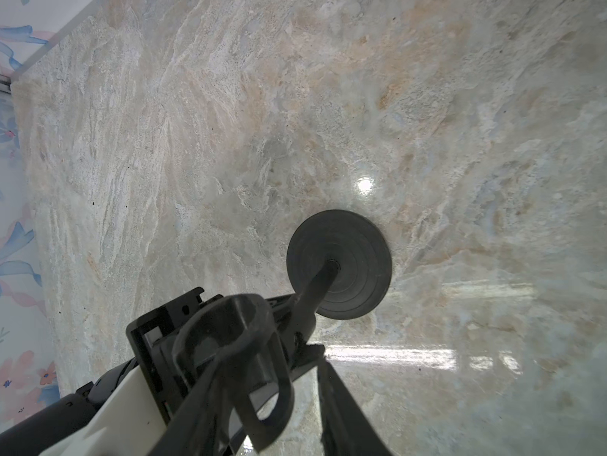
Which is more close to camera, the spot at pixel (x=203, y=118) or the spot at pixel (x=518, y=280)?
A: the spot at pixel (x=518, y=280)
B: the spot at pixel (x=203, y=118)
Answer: A
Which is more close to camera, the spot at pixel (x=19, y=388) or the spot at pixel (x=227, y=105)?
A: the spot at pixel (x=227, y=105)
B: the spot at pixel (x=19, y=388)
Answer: A
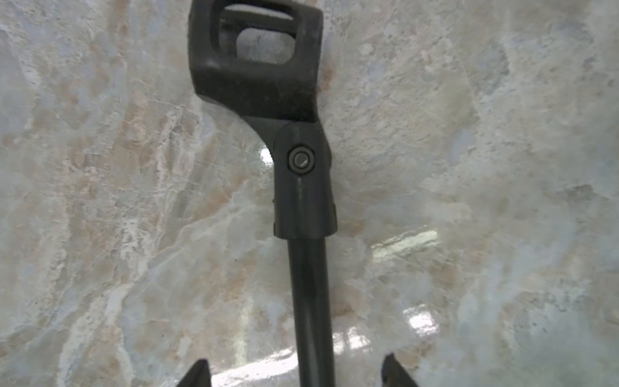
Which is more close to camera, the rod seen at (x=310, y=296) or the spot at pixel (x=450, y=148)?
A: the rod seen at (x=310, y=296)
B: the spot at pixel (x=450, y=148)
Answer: A
